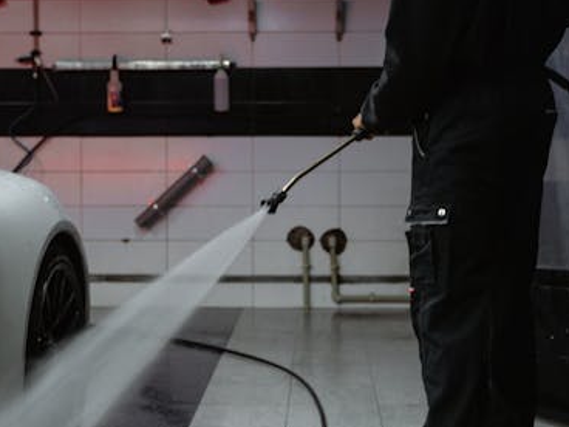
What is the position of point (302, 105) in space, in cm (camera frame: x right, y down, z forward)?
(12, -71, 572)

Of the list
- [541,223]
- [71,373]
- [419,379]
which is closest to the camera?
[71,373]

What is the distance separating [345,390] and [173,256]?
2.35m

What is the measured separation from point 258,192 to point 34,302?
3.76 metres

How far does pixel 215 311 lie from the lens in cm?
563

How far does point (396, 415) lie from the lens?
10.9 ft

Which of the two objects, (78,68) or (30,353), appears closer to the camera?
(30,353)

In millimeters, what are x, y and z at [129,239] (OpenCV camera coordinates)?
(-1030, 168, 5749)

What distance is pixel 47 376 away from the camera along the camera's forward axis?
6.96ft

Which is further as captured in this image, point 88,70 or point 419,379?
point 88,70

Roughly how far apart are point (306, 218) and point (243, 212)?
421 millimetres

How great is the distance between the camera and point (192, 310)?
5.88 metres

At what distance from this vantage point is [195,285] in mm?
6364

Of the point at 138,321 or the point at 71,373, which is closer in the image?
the point at 71,373

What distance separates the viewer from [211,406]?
3479 mm

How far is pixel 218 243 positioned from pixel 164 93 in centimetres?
107

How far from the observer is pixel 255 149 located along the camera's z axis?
5.74m

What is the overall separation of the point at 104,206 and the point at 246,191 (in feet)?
3.11

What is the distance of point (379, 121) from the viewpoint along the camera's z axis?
204 centimetres

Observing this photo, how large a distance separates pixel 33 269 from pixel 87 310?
55 cm

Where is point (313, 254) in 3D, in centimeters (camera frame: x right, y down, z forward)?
(19, 27, 573)

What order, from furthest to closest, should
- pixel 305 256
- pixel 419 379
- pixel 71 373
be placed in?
pixel 305 256, pixel 419 379, pixel 71 373

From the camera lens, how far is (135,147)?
5727 mm
